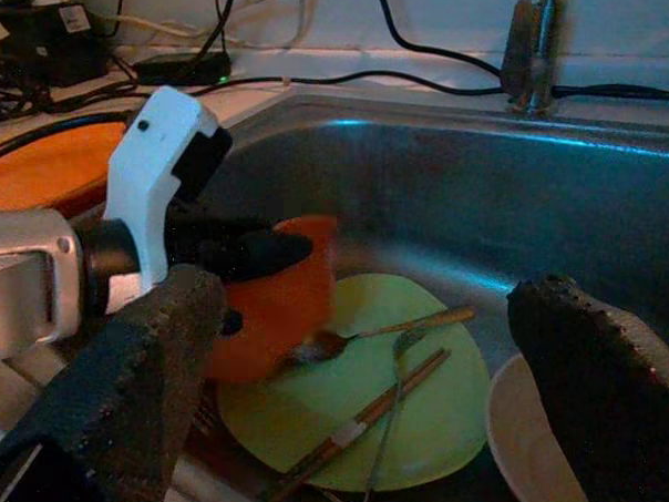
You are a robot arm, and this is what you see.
The surface at (421, 303) — depth? Answer: 44.9 centimetres
What's the z-distance of the spoon seen at (370, 333) from the camera? Answer: 42.2 centimetres
What's the depth of the surface at (595, 490) in this frame? Answer: 7.5 centimetres
